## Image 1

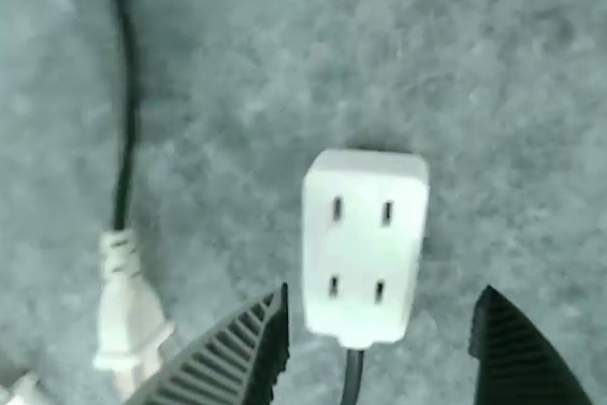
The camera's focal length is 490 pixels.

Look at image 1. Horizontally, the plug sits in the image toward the left.
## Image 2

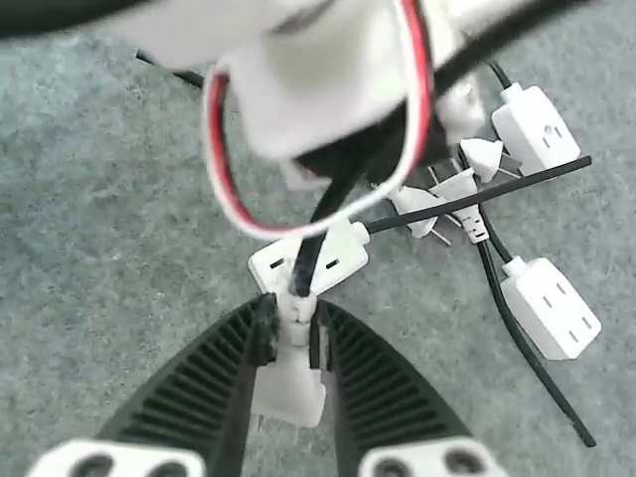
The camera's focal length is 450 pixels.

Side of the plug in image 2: right.
